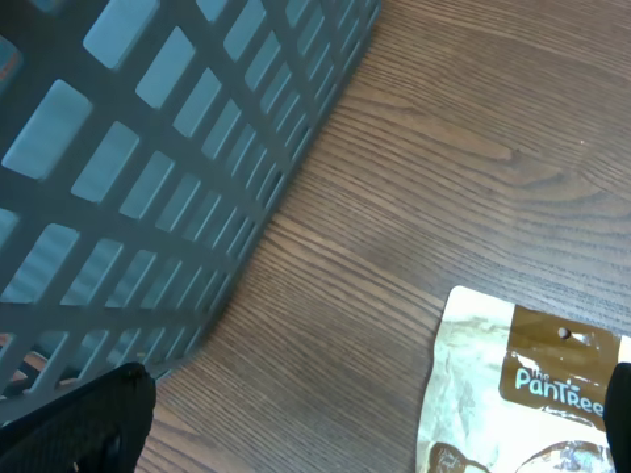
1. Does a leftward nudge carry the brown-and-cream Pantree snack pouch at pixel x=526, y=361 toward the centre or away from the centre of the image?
Toward the centre
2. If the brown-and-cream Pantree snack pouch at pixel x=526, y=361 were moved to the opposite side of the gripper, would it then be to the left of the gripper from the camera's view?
Yes
